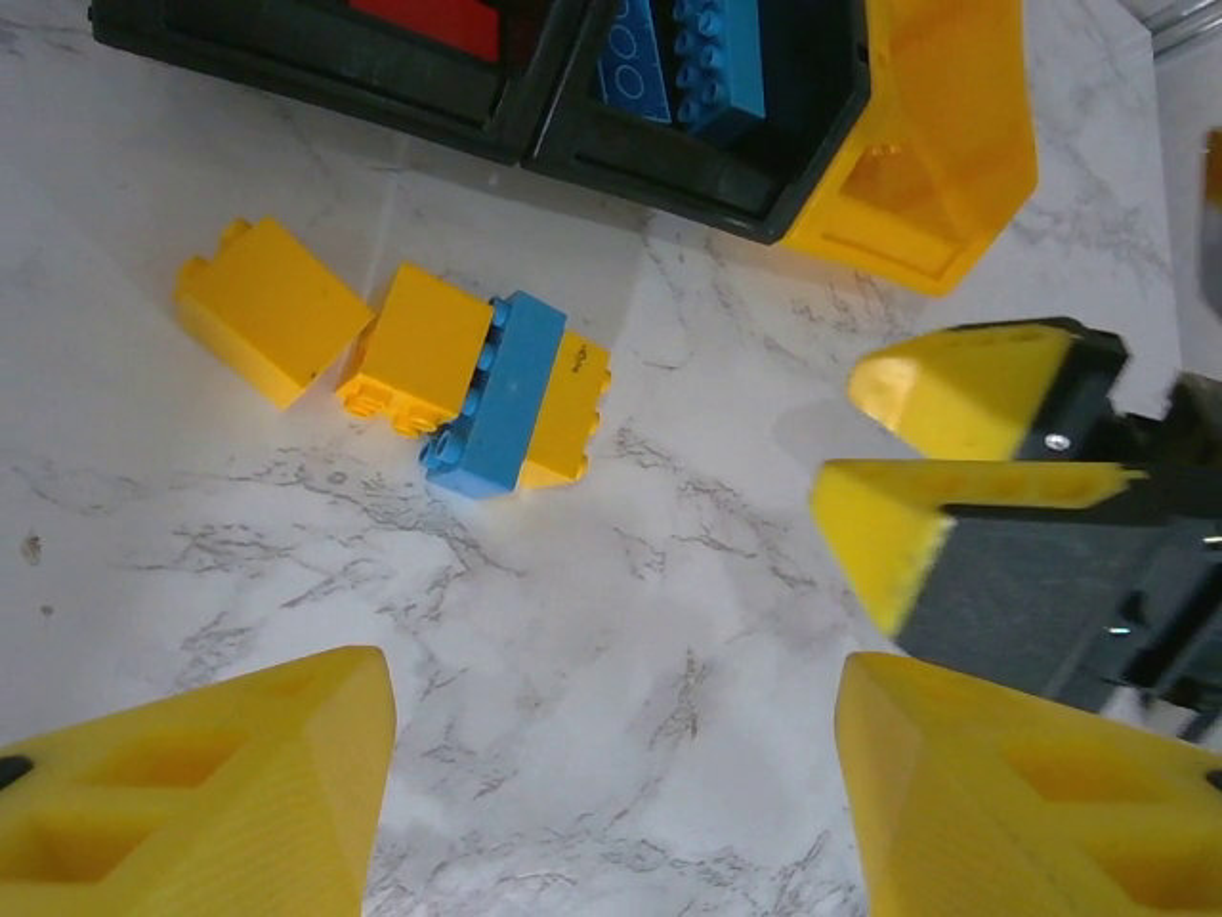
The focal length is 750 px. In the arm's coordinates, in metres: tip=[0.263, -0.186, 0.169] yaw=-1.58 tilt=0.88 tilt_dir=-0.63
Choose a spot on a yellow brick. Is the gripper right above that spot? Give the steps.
Yellow brick: at (264, 306)
Spot straight below the gripper: (314, 621)
Error right in the picture ≈ -0.027 m
Error up in the picture ≈ 0.084 m
Picture right, in the arm's axes = (cos(yaw), sin(yaw)) = (cos(-1.58), sin(-1.58)) = (-0.009, -1.000)
Picture up, in the arm's axes = (-sin(yaw), cos(yaw)) = (1.000, -0.009)
Move = error right · picture right + error up · picture up = -0.027 · (-0.009, -1.000) + 0.084 · (1.000, -0.009) = (0.084, 0.026) m
Target = tip + move = (0.263, -0.186) + (0.084, 0.026) = (0.347, -0.160) m
Length of the move = √(0.084² + 0.026²) = 0.088 m
Lined up (within 0.02 m)? 0.088 ≥ 0.02, so no
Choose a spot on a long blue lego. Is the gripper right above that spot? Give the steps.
Long blue lego: at (472, 457)
Spot straight below the gripper: (314, 621)
Error right in the picture ≈ 0.035 m
Error up in the picture ≈ 0.049 m
Picture right, in the arm's axes = (cos(yaw), sin(yaw)) = (cos(-1.58), sin(-1.58)) = (-0.009, -1.000)
Picture up, in the arm's axes = (-sin(yaw), cos(yaw)) = (1.000, -0.009)
Move = error right · picture right + error up · picture up = 0.035 · (-0.009, -1.000) + 0.049 · (1.000, -0.009) = (0.049, -0.035) m
Target = tip + move = (0.263, -0.186) + (0.049, -0.035) = (0.312, -0.221) m
Length of the move = √(0.049² + (-0.035)²) = 0.060 m
Lined up (within 0.02 m)? 0.060 ≥ 0.02, so no
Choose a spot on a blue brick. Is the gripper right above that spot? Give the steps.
Blue brick: at (631, 65)
Spot straight below the gripper: (314, 621)
Error right in the picture ≈ 0.095 m
Error up in the picture ≈ 0.209 m
Picture right, in the arm's axes = (cos(yaw), sin(yaw)) = (cos(-1.58), sin(-1.58)) = (-0.009, -1.000)
Picture up, in the arm's axes = (-sin(yaw), cos(yaw)) = (1.000, -0.009)
Move = error right · picture right + error up · picture up = 0.095 · (-0.009, -1.000) + 0.209 · (1.000, -0.009) = (0.208, -0.097) m
Target = tip + move = (0.263, -0.186) + (0.208, -0.097) = (0.471, -0.283) m
Length of the move = √(0.208² + (-0.097)²) = 0.230 m
Lined up (within 0.02 m)? 0.230 ≥ 0.02, so no
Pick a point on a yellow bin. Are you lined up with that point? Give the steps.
Yellow bin: at (930, 172)
Spot straight below the gripper: (314, 621)
Error right in the picture ≈ 0.278 m
Error up in the picture ≈ 0.220 m
Picture right, in the arm's axes = (cos(yaw), sin(yaw)) = (cos(-1.58), sin(-1.58)) = (-0.009, -1.000)
Picture up, in the arm's axes = (-sin(yaw), cos(yaw)) = (1.000, -0.009)
Move = error right · picture right + error up · picture up = 0.278 · (-0.009, -1.000) + 0.220 · (1.000, -0.009) = (0.217, -0.280) m
Target = tip + move = (0.263, -0.186) + (0.217, -0.280) = (0.480, -0.466) m
Length of the move = √(0.217² + (-0.280)²) = 0.354 m
Lined up (within 0.02 m)? 0.354 ≥ 0.02, so no
